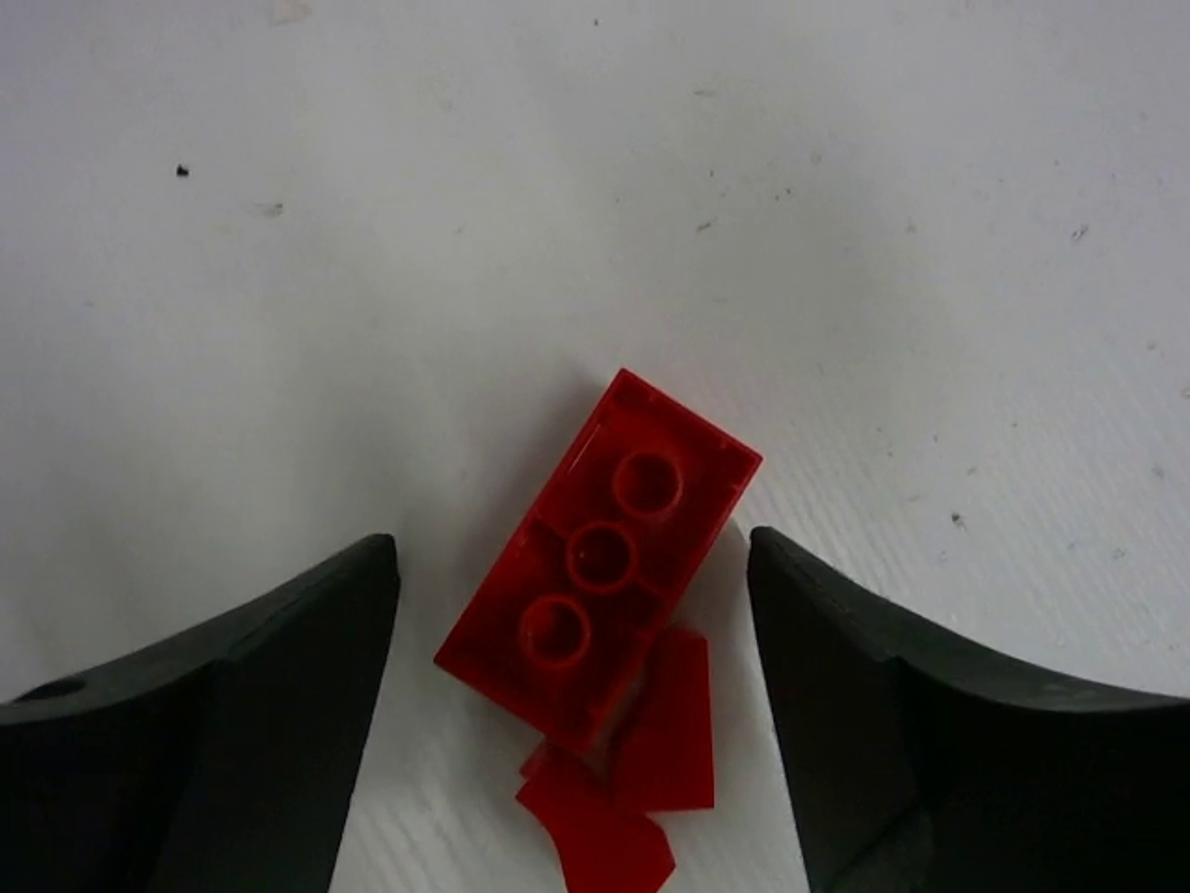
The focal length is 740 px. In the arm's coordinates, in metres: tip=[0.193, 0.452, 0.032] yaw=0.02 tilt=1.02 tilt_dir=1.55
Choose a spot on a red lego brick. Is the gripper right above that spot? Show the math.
Red lego brick: pixel (555, 633)
Going straight down, the gripper lands at: (572, 546)
Gap right in the picture ≈ -0.003 m
Gap up in the picture ≈ -0.015 m
Picture right, in the arm's axes = (cos(yaw), sin(yaw)) = (cos(0.02), sin(0.02)) = (1.000, 0.020)
Picture up, in the arm's axes = (-sin(yaw), cos(yaw)) = (-0.020, 1.000)
Move = gap right × picture right + gap up × picture up = -0.003 × (1.000, 0.020) + (-0.015) × (-0.020, 1.000) = (-0.003, -0.015) m
New position = tip + move = (0.193, 0.452) + (-0.003, -0.015) = (0.190, 0.437) m
Distance to move = √((-0.003)² + (-0.015)²) = 0.015 m
Lined up (within 0.02 m)? 0.015 < 0.02, so yes
